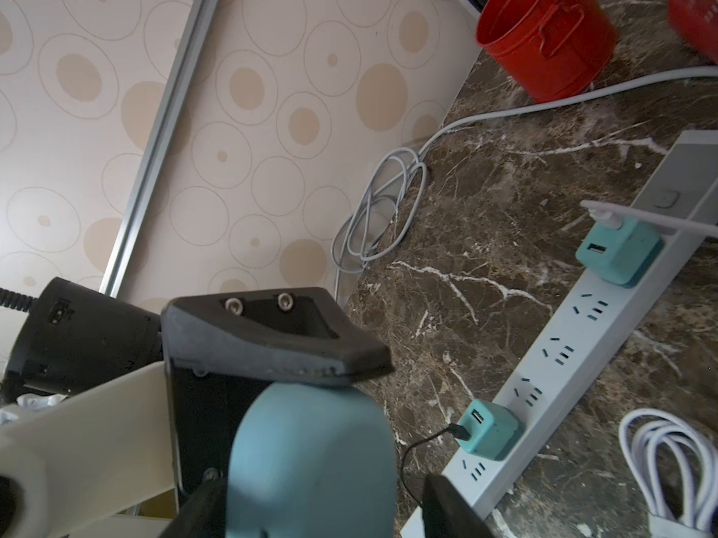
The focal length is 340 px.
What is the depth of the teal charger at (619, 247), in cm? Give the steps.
True span ≈ 5.1 cm
Edges: (592, 228), (648, 267)
Span in the image = √((648 − 592)² + (267 − 228)²) = 68 px
Distance = focal length × true span ÷ span in the image = 340 × 5.1 ÷ 68 = 25.5 cm
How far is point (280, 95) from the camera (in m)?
0.596
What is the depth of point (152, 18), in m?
0.512
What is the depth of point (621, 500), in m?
0.251
